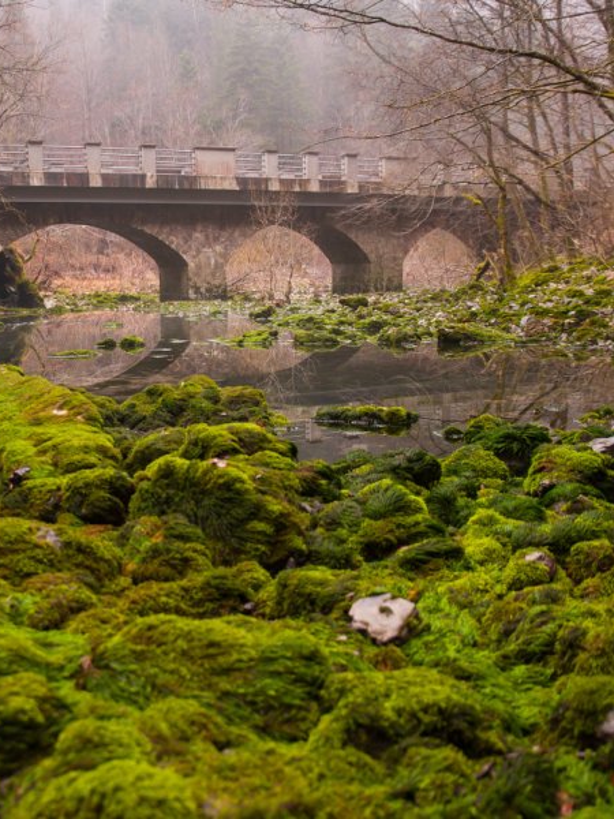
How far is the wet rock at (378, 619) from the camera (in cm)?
257.4
